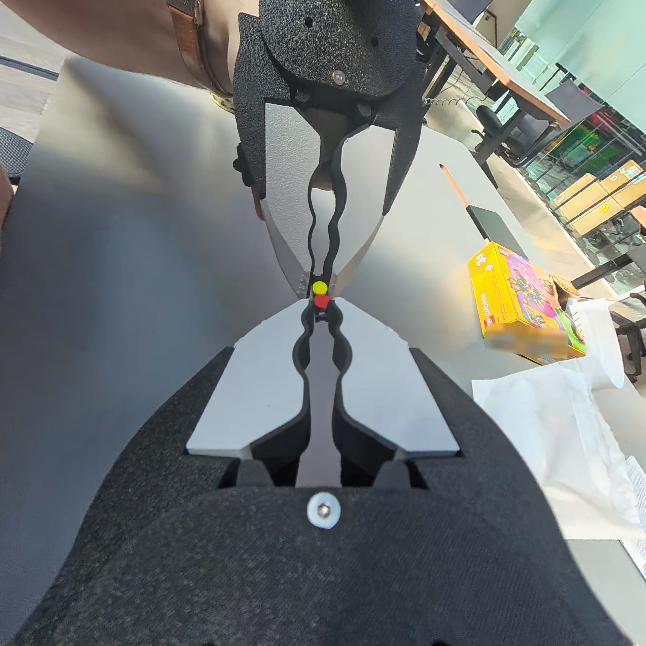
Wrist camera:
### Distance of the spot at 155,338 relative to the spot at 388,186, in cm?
17.7 cm or so.

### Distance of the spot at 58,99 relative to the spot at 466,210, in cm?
57.5 cm or so.

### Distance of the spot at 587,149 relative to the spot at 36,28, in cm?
481.7 cm or so.

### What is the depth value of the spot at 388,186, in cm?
That's 14.1 cm.

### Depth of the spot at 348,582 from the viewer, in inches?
The depth is 1.6 in.

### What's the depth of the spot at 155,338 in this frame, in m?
The spot at 155,338 sits about 0.187 m away.

